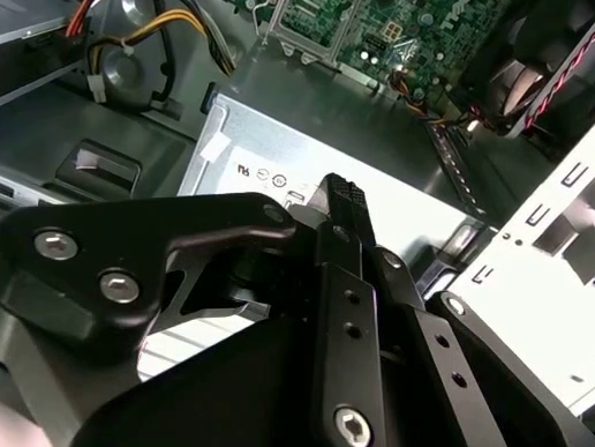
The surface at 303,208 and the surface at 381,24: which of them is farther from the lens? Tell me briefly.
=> The surface at 381,24 is further.
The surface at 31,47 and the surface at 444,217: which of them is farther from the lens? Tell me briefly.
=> The surface at 31,47 is further.
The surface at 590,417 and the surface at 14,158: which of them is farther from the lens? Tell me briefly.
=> The surface at 590,417 is further.
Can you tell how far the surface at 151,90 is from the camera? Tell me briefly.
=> Around 34.7 cm.
